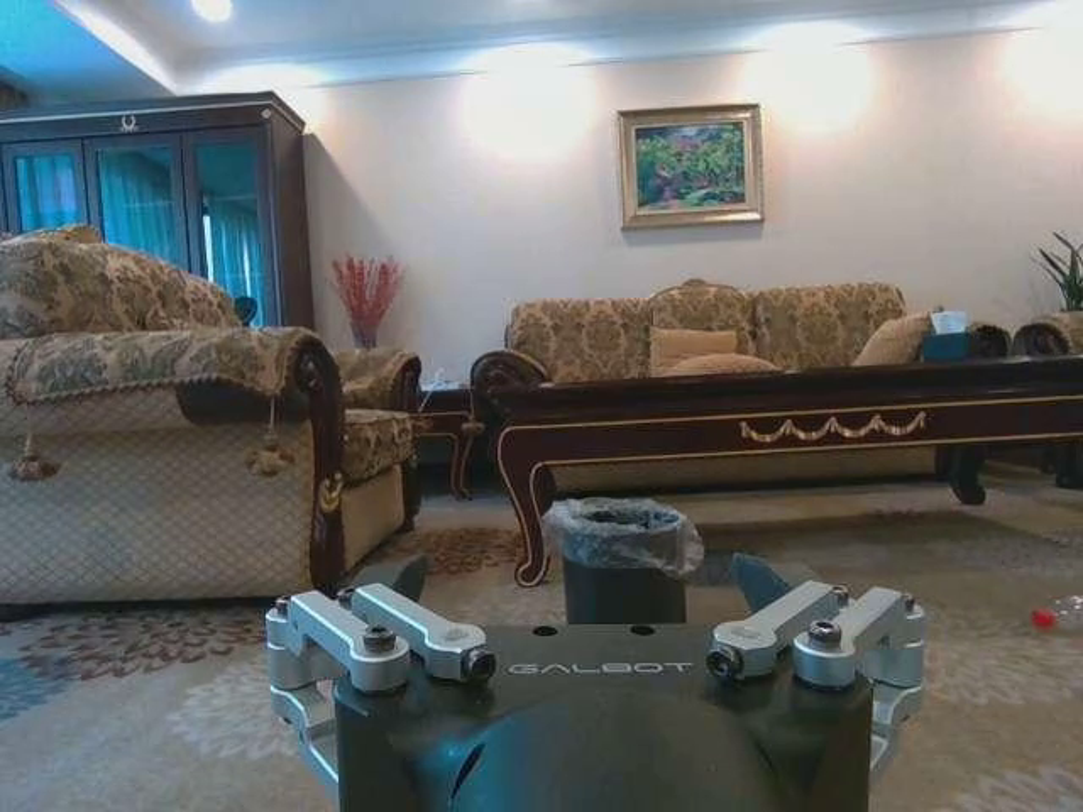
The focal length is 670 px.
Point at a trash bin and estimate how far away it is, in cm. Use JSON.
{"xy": [630, 550], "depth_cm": 110.5}
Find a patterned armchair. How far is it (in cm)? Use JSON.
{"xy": [186, 457], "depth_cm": 156.2}
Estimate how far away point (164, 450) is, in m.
1.55
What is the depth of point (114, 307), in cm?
174.8
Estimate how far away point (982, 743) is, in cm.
88.9
